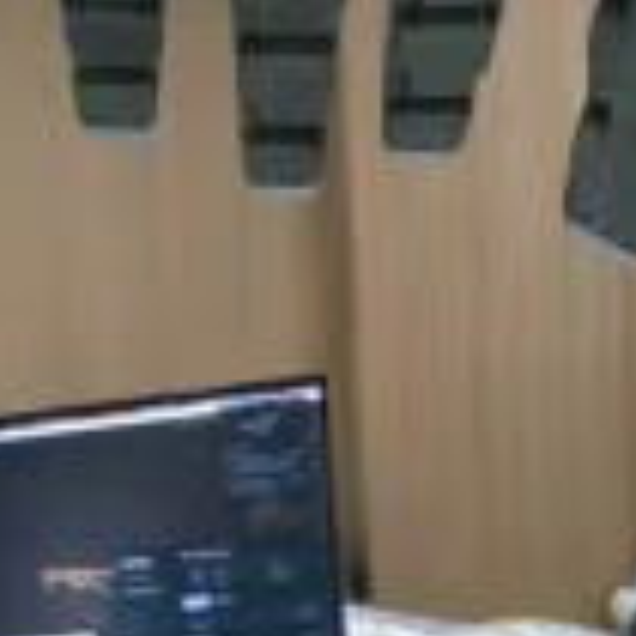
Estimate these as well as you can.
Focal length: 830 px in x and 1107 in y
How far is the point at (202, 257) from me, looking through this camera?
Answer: 2.76m
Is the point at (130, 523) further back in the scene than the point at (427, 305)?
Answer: No
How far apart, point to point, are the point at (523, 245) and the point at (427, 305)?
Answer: 0.34m
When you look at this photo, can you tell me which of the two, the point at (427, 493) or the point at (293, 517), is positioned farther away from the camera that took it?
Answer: The point at (427, 493)
